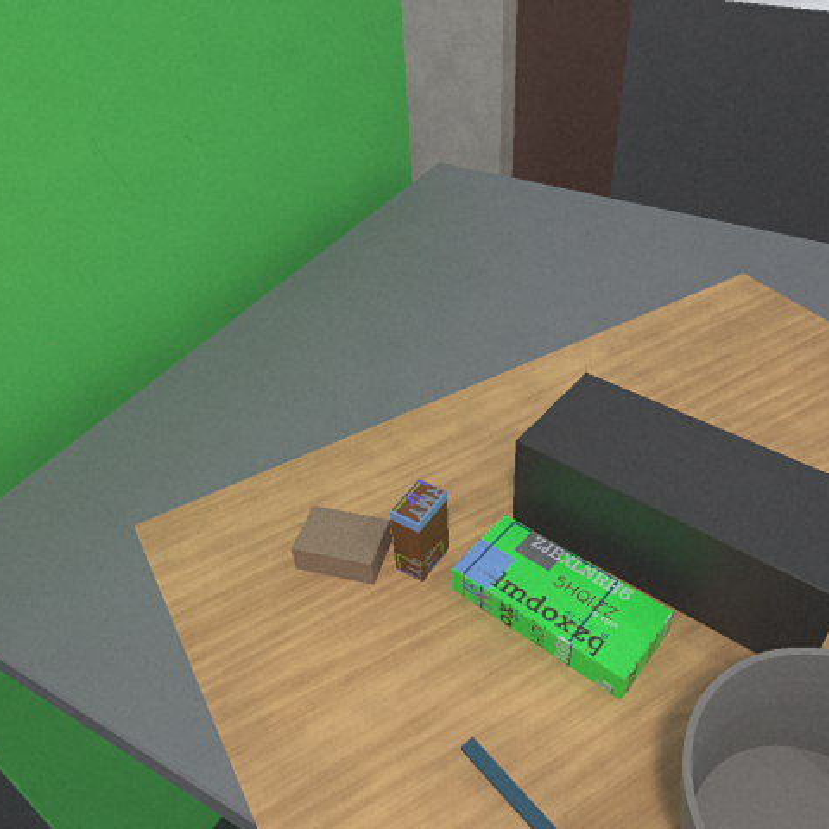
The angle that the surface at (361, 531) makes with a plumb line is 90°.
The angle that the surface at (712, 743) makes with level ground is 81°.
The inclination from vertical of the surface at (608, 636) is 90°.
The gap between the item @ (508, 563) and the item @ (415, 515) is 20 millimetres.
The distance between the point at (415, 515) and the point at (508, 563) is 69 millimetres.
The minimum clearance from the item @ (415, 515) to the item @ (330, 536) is 10 millimetres.
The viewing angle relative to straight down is 49°.
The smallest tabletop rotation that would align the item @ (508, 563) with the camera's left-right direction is 41°.
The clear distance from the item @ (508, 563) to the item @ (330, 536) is 51 millimetres.
